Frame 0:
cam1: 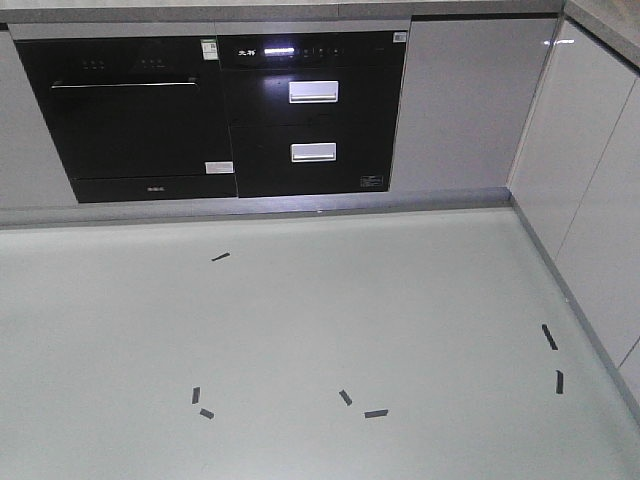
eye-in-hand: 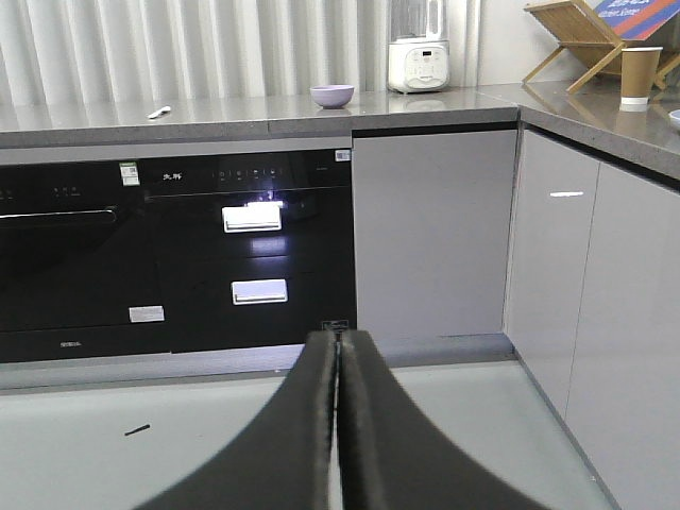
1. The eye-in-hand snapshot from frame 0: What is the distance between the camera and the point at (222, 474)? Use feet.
approx. 0.2 feet
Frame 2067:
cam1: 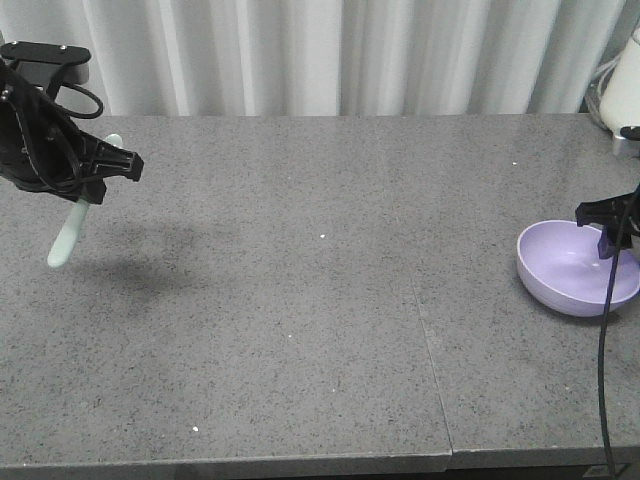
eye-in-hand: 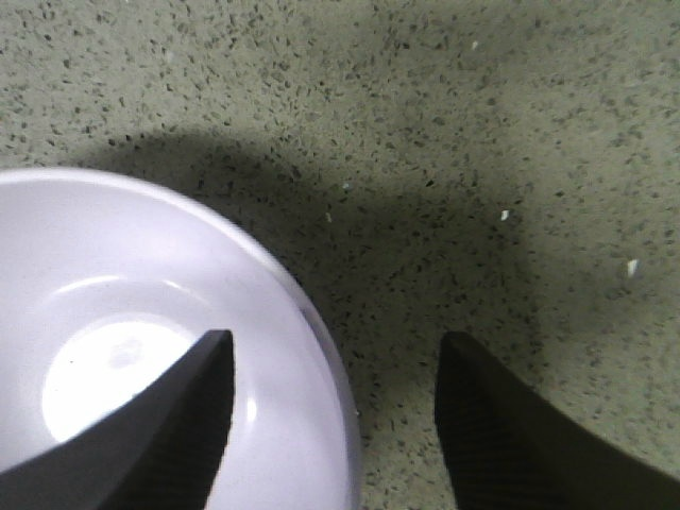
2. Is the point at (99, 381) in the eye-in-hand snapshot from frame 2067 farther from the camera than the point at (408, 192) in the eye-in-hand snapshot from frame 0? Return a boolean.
false
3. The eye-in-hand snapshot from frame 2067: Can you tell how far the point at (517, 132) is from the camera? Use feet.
approx. 0.6 feet
